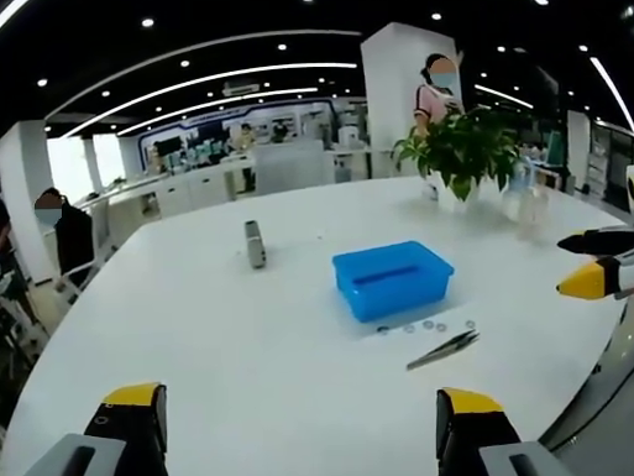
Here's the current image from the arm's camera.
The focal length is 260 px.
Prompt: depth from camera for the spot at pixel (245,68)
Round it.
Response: 13 ft from the camera.

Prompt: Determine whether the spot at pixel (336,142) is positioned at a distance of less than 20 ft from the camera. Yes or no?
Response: yes

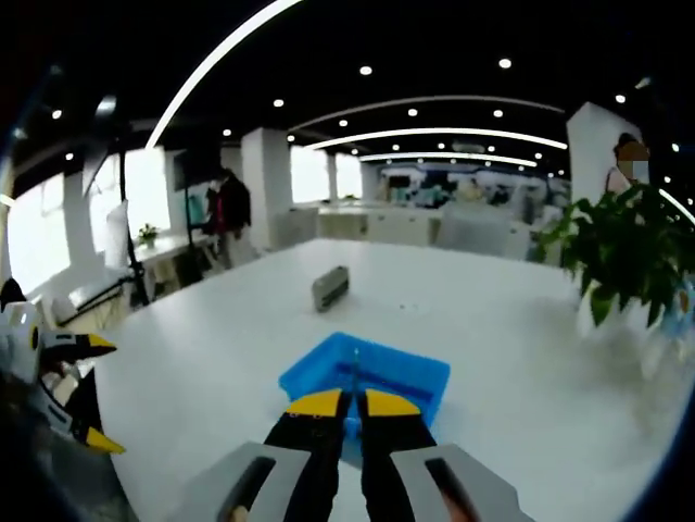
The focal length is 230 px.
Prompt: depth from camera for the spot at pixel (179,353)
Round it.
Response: 1 ft from the camera.

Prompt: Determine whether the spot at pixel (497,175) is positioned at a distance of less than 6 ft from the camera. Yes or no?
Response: no

